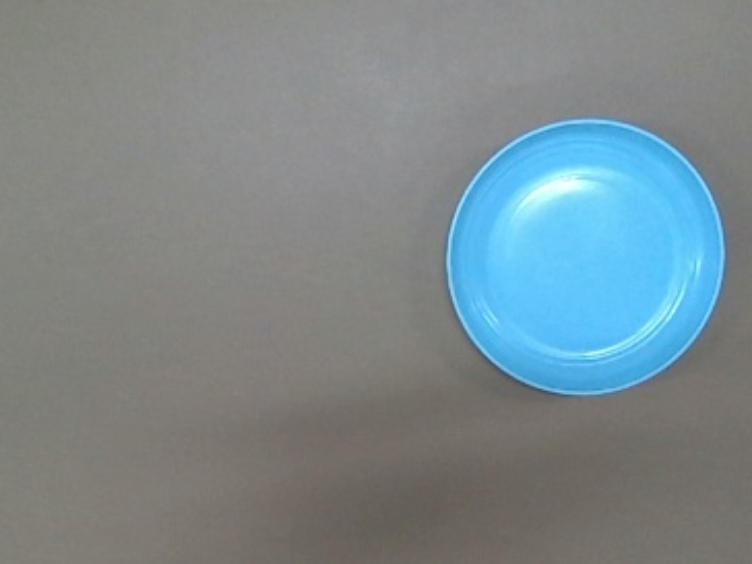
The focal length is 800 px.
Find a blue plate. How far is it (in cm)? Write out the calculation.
Pixel: (585, 234)
Edges: (449, 257), (724, 257)
Apparent size = 724 − 449 = 275 px
Actual size ≈ 19.6 cm
Distance from the camera = focal length × actual size ÷ apparent size = 800 × 19.6 ÷ 275 = 57.0 cm
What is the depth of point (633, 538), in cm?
62.2
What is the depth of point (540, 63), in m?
0.576
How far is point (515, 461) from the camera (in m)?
0.617
